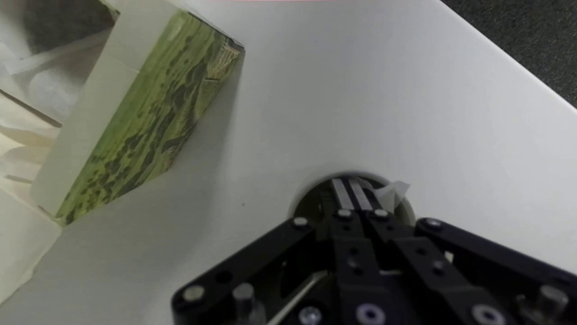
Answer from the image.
Question: please estimate depth for the spot at (502,123)
[A] 0.838 m [B] 0.147 m [C] 0.263 m [D] 0.470 m
Answer: [C] 0.263 m

Question: closest to cam between the spot at (531,211) and the spot at (56,285)?
[A] the spot at (56,285) [B] the spot at (531,211)
Answer: [B] the spot at (531,211)

Question: I'd like the distance from the camera to the spot at (214,242).
[A] 0.086 m [B] 0.597 m [C] 0.313 m [D] 0.165 m
Answer: [C] 0.313 m

Question: Looking at this photo, would you say the spot at (150,168) is nearer to the camera than the spot at (94,311)?
[A] No [B] Yes
Answer: [B] Yes

Question: How far away from the viewer does the spot at (496,31) sit?
[A] 2.781 m [B] 1.738 m [C] 4.452 m [D] 1.085 m
Answer: [D] 1.085 m

